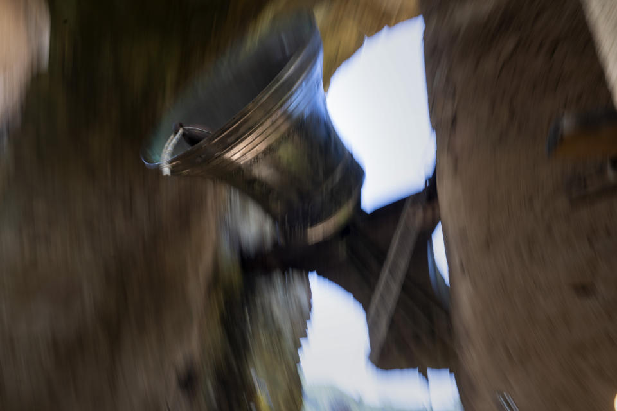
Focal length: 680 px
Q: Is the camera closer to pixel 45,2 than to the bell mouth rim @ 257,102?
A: no
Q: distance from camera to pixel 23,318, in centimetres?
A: 282.6 centimetres from the camera.
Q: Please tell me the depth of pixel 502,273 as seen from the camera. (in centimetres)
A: 170.8 centimetres.
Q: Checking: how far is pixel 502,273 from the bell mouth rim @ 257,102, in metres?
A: Roughly 0.889 metres.
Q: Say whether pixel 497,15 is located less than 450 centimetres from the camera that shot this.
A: yes
